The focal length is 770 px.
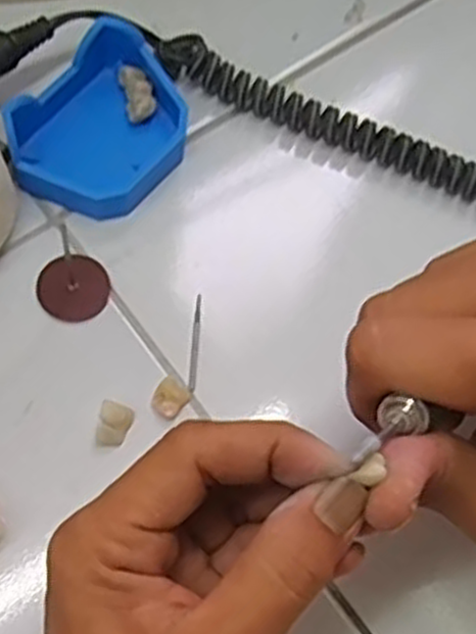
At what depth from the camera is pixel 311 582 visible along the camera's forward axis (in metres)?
0.206

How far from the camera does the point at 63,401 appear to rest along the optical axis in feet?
1.028

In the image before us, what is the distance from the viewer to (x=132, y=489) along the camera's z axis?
8.60 inches

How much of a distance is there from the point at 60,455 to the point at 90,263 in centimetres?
8.7

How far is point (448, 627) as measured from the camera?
29.2 centimetres

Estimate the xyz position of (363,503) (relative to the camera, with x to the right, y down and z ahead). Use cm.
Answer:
(3.6, 5.4, 22.2)

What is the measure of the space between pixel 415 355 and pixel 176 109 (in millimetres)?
185

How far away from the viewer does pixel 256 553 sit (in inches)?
8.27

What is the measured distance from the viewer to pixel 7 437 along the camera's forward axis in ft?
0.983

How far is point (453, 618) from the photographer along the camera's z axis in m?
0.294

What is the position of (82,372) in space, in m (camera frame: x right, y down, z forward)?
(-0.065, 0.023, 0.320)

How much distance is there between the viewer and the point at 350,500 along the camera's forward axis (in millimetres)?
222

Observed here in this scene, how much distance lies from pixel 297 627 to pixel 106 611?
0.105 metres

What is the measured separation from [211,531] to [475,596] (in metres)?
0.115

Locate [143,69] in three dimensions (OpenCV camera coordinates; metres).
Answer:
(-0.045, -0.106, 0.377)

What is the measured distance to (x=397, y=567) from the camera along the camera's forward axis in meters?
0.300
